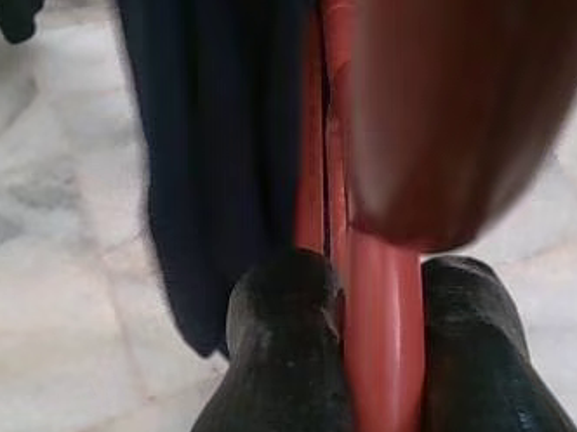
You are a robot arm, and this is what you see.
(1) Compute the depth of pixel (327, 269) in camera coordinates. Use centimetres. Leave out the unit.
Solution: 8.3
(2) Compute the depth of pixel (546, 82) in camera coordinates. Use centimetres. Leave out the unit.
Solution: 8.6
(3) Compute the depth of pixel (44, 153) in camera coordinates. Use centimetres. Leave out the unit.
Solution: 89.8
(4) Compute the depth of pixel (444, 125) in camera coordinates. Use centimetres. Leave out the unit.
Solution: 8.7
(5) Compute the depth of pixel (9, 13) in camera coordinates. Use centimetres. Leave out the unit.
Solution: 85.3
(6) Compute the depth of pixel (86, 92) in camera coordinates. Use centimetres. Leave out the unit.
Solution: 93.7
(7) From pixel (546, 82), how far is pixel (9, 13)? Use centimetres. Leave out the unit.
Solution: 87.9
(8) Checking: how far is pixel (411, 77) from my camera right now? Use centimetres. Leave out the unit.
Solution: 8.7
